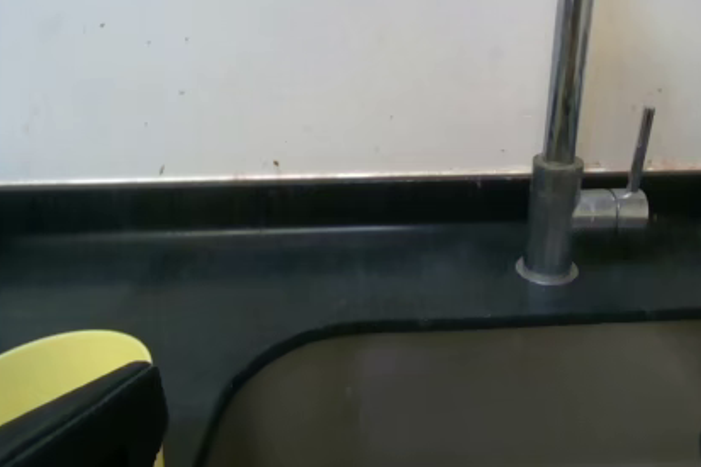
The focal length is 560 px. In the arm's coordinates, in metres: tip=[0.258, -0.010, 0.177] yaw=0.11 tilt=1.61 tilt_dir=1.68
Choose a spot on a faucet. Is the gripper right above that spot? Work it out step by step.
Faucet: pixel (576, 68)
Going straight down, the gripper lands: below the image
Error right in the image ~ 0.092 m
Error up in the image ~ 0.316 m
Image right, in the arm's axes = (cos(yaw), sin(yaw)) = (cos(0.11), sin(0.11)) = (0.994, 0.110)
Image up, in the arm's axes = (-sin(yaw), cos(yaw)) = (-0.110, 0.994)
Move = error right * image right + error up * image up = 0.092 * (0.994, 0.110) + 0.316 * (-0.110, 0.994) = (0.057, 0.324) m
Target = tip + move = (0.258, -0.010) + (0.057, 0.324) = (0.315, 0.314) m
Distance to move = sqrt(0.057**2 + 0.324**2) = 0.329 m
Lined up (within 0.02 m)? 0.329 >= 0.02, so no
